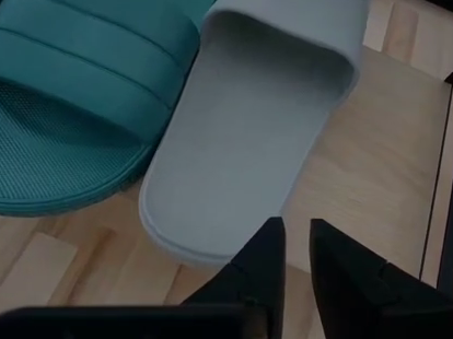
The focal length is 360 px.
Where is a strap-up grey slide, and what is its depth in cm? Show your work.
Location: (275, 72)
Edges: (187, 85), (317, 134)
Apparent size = √((317 − 187)² + (134 − 85)²) = 139 px
True size ≈ 8.4 cm
Distance = focal length × true size / apparent size = 360 × 8.4 / 139 = 21.8 cm
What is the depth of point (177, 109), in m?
0.21
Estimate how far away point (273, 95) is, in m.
0.22
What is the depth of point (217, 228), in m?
0.18
